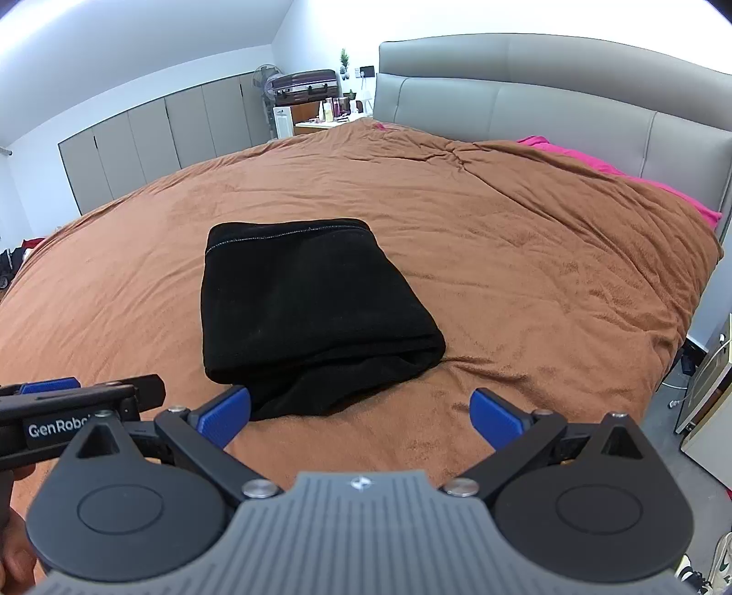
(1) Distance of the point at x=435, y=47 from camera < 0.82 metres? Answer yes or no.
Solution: no
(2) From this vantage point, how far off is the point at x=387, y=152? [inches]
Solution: 48.1
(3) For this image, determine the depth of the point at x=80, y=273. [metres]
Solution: 0.738
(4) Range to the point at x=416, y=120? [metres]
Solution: 1.903
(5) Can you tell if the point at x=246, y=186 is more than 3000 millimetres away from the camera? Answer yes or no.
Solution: no
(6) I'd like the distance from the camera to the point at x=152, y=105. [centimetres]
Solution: 304.1
